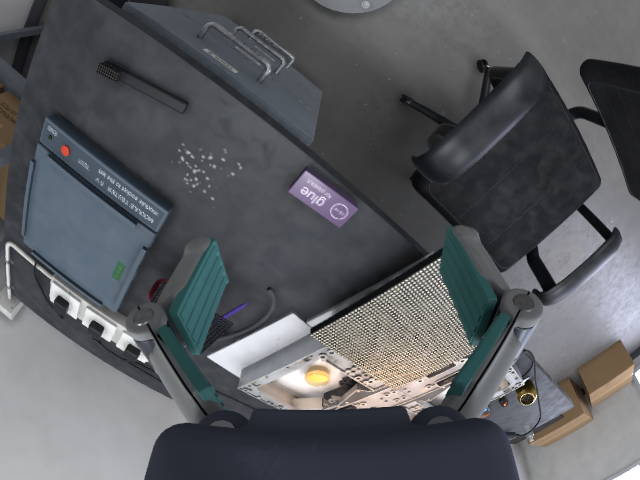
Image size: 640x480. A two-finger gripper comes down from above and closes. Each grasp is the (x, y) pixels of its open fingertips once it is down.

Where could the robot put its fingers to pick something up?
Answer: [[138, 97], [148, 71]]

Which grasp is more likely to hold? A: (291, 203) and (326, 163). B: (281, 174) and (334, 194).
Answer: A

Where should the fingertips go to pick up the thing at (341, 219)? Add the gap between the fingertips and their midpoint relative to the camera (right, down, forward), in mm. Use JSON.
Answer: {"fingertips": [[309, 210], [338, 179]], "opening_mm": 63, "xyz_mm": [5, -62, 440]}

